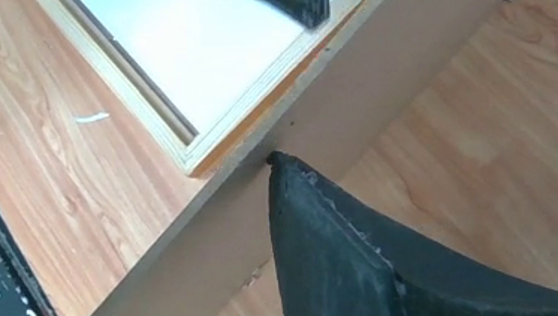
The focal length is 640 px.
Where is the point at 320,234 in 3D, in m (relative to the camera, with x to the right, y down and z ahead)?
(0.006, 0.012, 0.107)

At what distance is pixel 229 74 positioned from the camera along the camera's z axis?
1.463 ft

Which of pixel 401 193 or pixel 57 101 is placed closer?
pixel 401 193

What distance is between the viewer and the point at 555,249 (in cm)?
39.3

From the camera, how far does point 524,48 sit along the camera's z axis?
0.406 m

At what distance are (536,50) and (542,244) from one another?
0.359ft

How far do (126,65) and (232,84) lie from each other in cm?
8.6

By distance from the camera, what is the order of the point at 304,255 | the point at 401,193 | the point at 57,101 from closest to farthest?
the point at 304,255 < the point at 401,193 < the point at 57,101

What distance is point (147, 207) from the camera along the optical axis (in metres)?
0.458

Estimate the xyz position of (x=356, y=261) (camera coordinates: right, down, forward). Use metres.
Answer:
(0.010, 0.013, 0.091)

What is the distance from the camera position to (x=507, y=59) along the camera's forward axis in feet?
1.339

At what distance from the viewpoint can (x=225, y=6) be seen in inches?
17.82

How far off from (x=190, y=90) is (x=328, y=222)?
35.8cm

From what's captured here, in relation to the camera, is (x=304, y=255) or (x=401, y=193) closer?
(x=304, y=255)

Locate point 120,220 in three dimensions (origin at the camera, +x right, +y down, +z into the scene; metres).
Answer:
(-0.115, 0.046, 0.462)

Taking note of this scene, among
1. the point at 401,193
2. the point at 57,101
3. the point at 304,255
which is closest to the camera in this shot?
the point at 304,255

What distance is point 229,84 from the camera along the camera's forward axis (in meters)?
0.445

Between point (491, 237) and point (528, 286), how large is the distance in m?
0.329

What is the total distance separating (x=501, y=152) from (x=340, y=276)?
328 mm

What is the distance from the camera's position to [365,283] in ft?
0.287

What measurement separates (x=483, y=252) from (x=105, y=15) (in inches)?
11.96

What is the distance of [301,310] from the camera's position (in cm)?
12.0
